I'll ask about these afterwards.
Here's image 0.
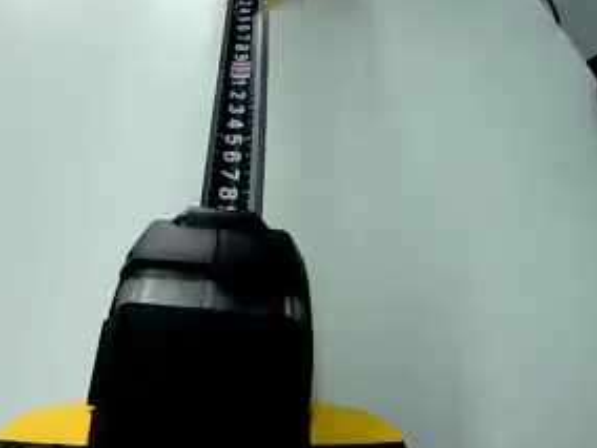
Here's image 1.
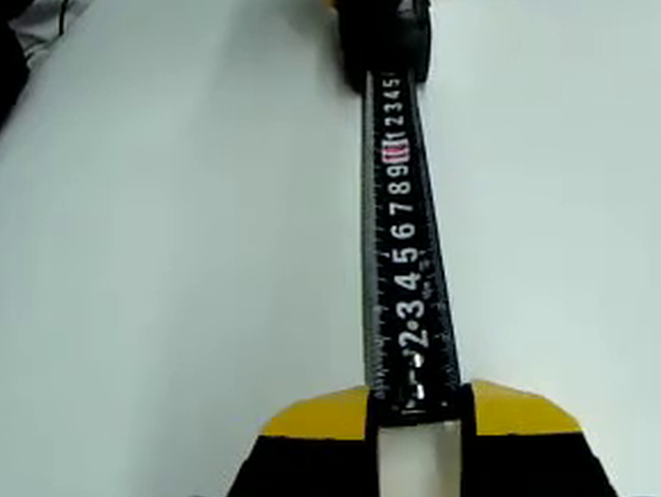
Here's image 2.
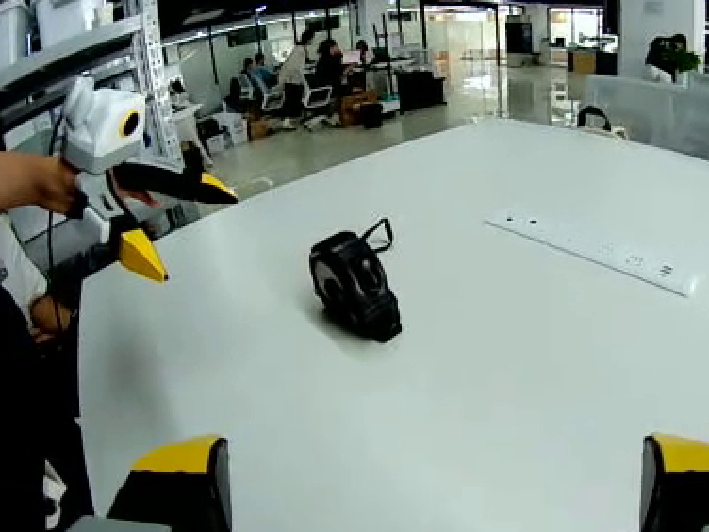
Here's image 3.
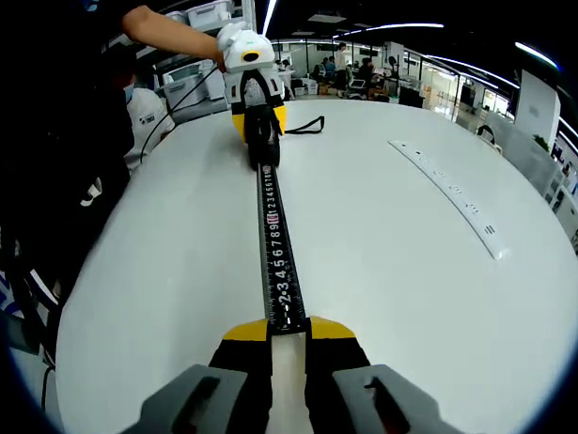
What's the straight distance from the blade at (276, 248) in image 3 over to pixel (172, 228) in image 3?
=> Between the blade at (276, 248) in image 3 and pixel (172, 228) in image 3, the distance is 13.5 cm.
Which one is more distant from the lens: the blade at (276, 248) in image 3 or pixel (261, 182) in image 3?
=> Out of the blade at (276, 248) in image 3 and pixel (261, 182) in image 3, the one further from the camera is pixel (261, 182) in image 3.
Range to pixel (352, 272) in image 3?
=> The depth of pixel (352, 272) in image 3 is 15.2 cm.
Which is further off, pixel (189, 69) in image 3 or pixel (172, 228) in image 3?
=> Given pixel (189, 69) in image 3 and pixel (172, 228) in image 3, the farther one from the lens is pixel (189, 69) in image 3.
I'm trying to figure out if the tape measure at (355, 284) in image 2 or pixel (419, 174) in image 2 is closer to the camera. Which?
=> Of pixel (419, 174) in image 2 and the tape measure at (355, 284) in image 2, the one nearer the lens is the tape measure at (355, 284) in image 2.
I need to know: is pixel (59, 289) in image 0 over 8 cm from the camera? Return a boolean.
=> true
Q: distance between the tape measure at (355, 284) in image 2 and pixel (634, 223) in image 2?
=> The real-world distance between the tape measure at (355, 284) in image 2 and pixel (634, 223) in image 2 is approximately 40.9 cm.
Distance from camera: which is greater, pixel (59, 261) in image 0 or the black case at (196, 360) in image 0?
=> Checking pixel (59, 261) in image 0 against the black case at (196, 360) in image 0, the farther from the camera turns out to be pixel (59, 261) in image 0.
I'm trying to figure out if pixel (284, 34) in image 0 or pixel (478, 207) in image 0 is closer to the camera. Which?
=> Pixel (284, 34) in image 0 and pixel (478, 207) in image 0 differ in depth, and the closer of them is pixel (478, 207) in image 0.
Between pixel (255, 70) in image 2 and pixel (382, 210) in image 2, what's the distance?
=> The distance from pixel (255, 70) in image 2 to pixel (382, 210) in image 2 is 548.2 cm.
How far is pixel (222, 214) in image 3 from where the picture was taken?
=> The range from the camera to pixel (222, 214) in image 3 is 21.5 cm.
